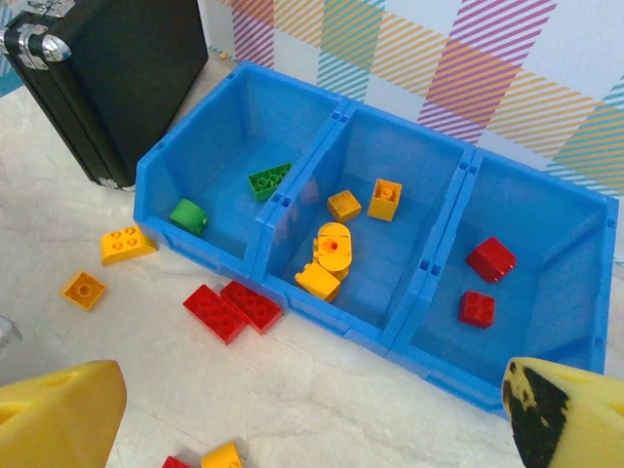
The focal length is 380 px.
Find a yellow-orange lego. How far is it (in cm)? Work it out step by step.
Location: (83, 290)
Edge pixels: (69, 280), (97, 299)
Span in the image = √((97 − 69)² + (299 − 280)²) = 34 px
True span ≈ 3.5 cm
Depth = focal length × true span ÷ span in the image = 380 × 3.5 ÷ 34 = 39.1 cm
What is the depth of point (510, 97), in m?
0.447
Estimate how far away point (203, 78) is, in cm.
63.5
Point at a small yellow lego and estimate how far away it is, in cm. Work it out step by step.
Location: (343, 205)
Edge pixels: (335, 194), (352, 218)
Span in the image = √((352 − 335)² + (218 − 194)²) = 29 px
True span ≈ 3.7 cm
Depth = focal length × true span ÷ span in the image = 380 × 3.7 ÷ 29 = 48.5 cm
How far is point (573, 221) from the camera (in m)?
0.414
